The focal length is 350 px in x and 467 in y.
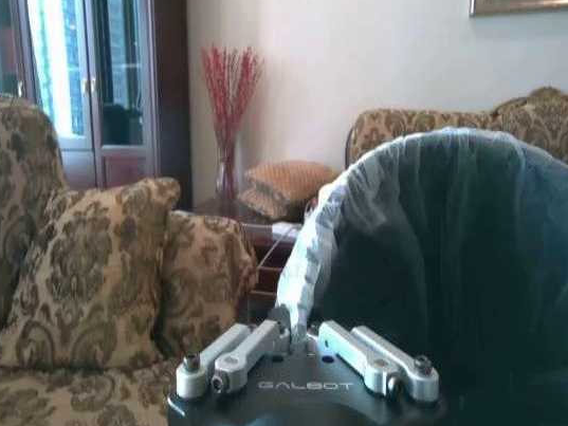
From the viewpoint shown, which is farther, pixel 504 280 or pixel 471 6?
pixel 471 6

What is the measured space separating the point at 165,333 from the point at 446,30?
2.00 metres

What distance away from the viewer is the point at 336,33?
217.0cm

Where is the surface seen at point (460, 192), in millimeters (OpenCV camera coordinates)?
(131, -11, 257)

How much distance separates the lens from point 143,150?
2097 millimetres

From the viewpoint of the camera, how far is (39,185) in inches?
41.80

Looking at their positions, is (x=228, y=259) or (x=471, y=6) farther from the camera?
(x=471, y=6)

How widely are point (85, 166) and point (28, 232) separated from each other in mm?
1348

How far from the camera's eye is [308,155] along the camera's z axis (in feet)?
7.54

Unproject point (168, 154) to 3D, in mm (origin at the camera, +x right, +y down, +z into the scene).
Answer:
(-743, -282, 2188)

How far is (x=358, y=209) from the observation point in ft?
0.78

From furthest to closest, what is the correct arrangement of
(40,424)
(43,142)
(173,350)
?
(43,142) → (173,350) → (40,424)

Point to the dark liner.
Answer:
(462, 283)

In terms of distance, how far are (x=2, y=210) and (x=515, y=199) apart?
1181 millimetres

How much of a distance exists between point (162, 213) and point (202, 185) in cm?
155.6

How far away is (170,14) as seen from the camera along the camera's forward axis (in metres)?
2.16

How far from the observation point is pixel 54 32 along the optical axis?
2190 millimetres

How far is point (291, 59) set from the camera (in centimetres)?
225.2
